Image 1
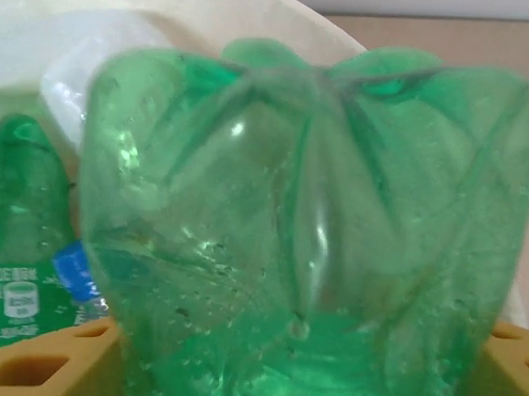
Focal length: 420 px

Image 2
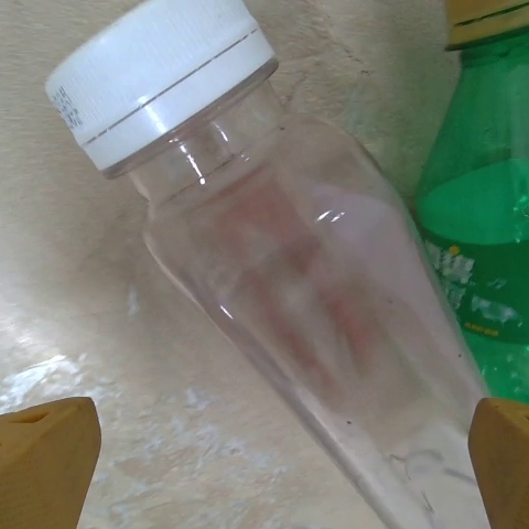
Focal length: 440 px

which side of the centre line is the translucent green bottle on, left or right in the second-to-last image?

left

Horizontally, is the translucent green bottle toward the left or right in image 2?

right

